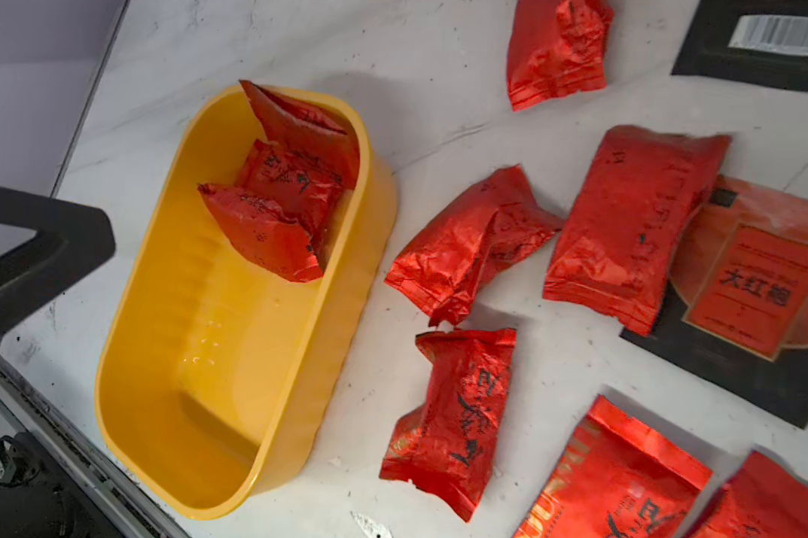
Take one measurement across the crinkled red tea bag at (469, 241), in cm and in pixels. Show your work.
Physical size: about 4.6 cm
Edges: (441, 211), (498, 272)
Size in the image = sqrt((498 - 441)^2 + (272 - 211)^2) = 83 px
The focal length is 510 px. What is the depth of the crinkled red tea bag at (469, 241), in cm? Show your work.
Depth = focal length * physical size / size in the image = 510 * 4.6 / 83 = 28.3 cm
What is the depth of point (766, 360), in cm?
22.5
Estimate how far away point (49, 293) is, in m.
0.15
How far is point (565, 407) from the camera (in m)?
0.27
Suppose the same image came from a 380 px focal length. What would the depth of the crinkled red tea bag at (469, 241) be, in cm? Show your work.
Depth = focal length * physical size / size in the image = 380 * 4.6 / 83 = 21.1 cm
